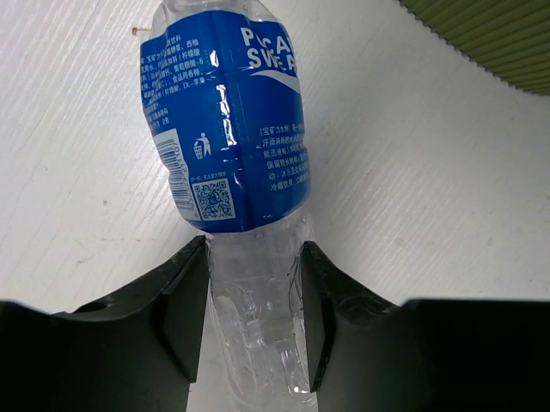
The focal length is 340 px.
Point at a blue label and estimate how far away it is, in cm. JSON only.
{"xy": [222, 99], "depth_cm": 10.2}
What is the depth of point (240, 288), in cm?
15.6
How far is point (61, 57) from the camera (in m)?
0.160
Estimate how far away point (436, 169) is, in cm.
18.3
